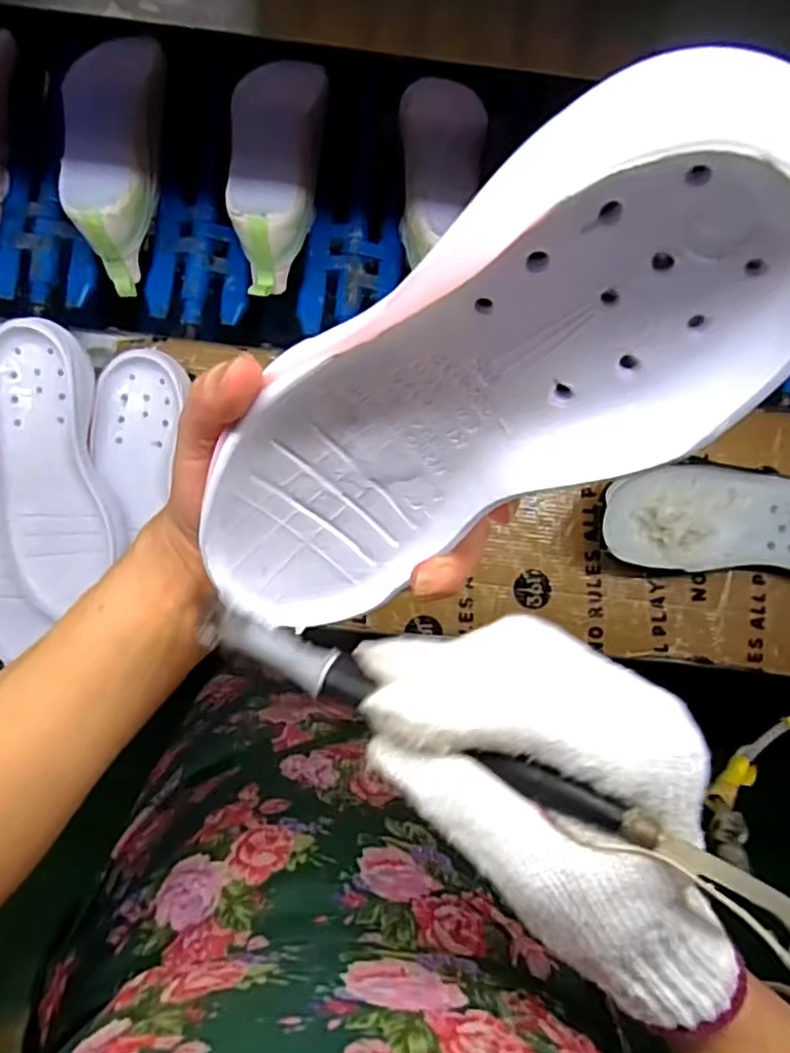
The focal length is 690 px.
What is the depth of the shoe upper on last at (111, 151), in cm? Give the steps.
Opposite edges: (126, 37), (118, 296)
Actual size ≈ 21.7 cm
Size in the image = √((126 - 118)² + (296 - 37)²) = 259 px
Depth = focal length · actual size / size in the image = 690 · 21.7 / 259 = 57.8 cm
